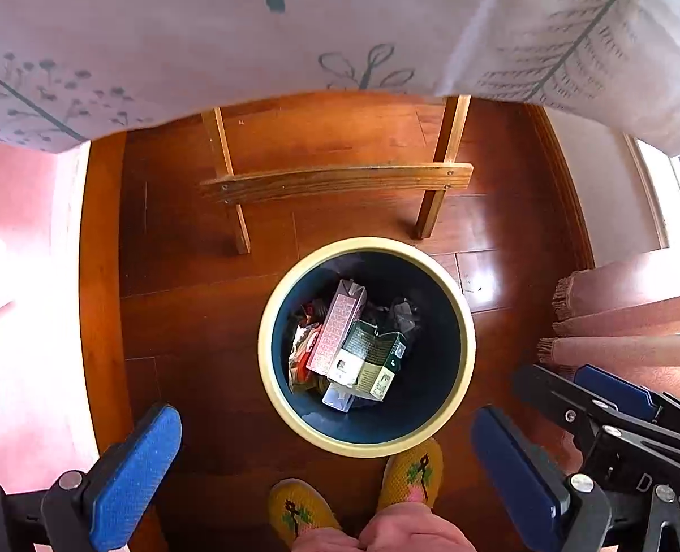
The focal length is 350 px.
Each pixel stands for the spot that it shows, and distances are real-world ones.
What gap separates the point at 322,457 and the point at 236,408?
175 mm

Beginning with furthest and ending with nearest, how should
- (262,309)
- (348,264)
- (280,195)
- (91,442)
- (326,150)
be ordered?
(326,150), (262,309), (280,195), (348,264), (91,442)

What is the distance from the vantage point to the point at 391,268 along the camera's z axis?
430 millimetres

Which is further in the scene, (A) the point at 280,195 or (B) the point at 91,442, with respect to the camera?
(A) the point at 280,195

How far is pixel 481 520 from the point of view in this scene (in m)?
0.56

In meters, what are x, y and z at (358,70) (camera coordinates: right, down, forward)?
(0.008, -0.079, 0.117)

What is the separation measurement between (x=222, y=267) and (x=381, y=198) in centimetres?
32.3

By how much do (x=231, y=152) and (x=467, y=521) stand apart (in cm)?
89.5

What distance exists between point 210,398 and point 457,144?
57.9 cm

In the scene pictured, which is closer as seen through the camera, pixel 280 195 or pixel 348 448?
pixel 348 448

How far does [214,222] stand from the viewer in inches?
24.24

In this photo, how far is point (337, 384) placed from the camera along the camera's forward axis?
17.72 inches

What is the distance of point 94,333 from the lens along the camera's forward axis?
1.162 feet

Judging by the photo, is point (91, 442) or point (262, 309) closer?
point (91, 442)

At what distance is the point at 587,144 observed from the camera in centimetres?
56.2

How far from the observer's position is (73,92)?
3.49 inches

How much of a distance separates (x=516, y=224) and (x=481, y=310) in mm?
214

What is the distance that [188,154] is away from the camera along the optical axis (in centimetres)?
63.7

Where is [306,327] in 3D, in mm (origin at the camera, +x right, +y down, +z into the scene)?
(-44, 70, 464)

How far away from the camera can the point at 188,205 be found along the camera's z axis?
617mm

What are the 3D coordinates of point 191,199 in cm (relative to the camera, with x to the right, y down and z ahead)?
(-28.2, -15.2, 62.0)

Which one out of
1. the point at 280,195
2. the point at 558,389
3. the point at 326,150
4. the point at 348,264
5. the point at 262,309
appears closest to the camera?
the point at 558,389

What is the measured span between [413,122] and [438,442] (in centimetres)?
65.5
